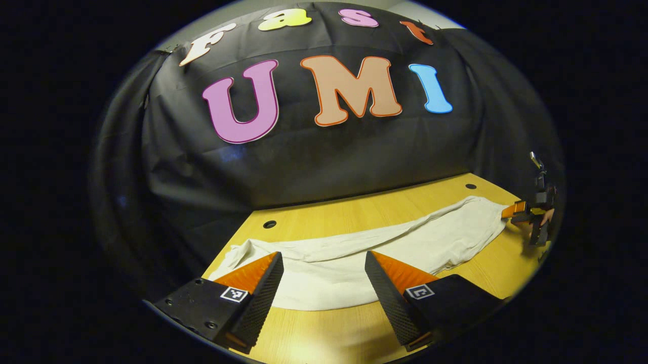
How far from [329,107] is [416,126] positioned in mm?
331

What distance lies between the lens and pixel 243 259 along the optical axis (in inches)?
14.29

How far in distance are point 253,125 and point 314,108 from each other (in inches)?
7.99

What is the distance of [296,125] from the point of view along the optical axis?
47.7cm

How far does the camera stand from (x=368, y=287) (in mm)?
234

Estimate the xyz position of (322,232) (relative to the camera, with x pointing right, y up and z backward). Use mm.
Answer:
(-4, -157, -458)

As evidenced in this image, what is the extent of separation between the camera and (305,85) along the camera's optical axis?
0.417 metres

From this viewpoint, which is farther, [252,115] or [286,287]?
[252,115]

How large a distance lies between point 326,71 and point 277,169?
1.375 feet

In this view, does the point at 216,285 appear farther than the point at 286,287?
No

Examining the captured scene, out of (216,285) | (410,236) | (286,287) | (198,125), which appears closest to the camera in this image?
(216,285)

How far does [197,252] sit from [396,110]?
118.0cm

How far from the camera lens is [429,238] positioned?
317 millimetres

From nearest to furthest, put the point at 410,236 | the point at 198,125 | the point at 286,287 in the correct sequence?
the point at 286,287 → the point at 410,236 → the point at 198,125

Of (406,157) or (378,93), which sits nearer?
(378,93)

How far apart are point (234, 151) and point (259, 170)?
0.406ft

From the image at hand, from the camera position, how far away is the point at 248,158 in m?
0.515

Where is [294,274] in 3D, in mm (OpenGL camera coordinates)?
(-62, -217, -296)

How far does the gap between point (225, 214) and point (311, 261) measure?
0.484 m

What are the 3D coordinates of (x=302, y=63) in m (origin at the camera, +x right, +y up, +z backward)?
(-0.068, 0.446, -0.376)

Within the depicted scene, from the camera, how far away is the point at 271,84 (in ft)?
1.303

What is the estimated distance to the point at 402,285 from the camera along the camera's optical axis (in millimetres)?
76

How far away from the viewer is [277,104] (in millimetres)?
434
